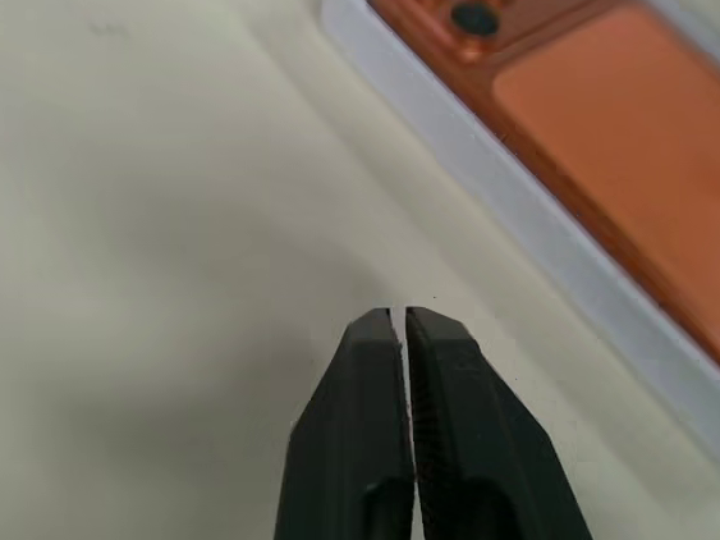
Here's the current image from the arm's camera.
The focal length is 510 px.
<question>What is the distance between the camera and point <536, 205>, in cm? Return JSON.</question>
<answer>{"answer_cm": 13.8}</answer>
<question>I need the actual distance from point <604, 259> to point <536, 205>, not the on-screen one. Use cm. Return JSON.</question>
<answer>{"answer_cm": 2.2}</answer>
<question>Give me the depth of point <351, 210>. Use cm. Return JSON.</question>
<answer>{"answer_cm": 13.6}</answer>
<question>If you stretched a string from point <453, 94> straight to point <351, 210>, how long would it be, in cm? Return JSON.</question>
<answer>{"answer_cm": 4.6}</answer>
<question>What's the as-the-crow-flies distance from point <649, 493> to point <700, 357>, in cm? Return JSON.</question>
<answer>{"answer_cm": 3.6}</answer>
